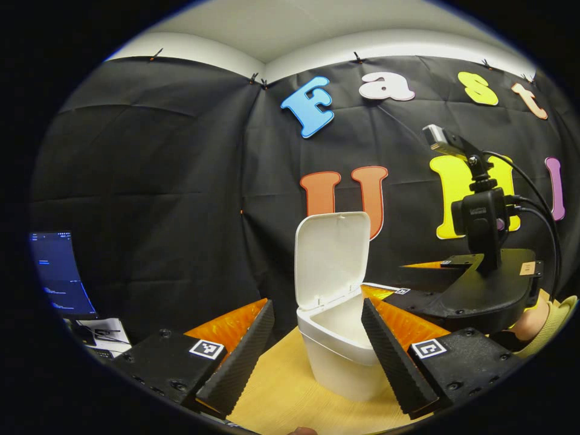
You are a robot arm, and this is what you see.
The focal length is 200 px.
Looking at this photo, would you say point (x=296, y=207) is nearer to the camera than the bin at (x=339, y=350)? no
What's the camera's distance to point (x=206, y=179)? 25.2 in
Can you see whether point (x=202, y=208) or point (x=282, y=319) is farther from the camera? point (x=282, y=319)
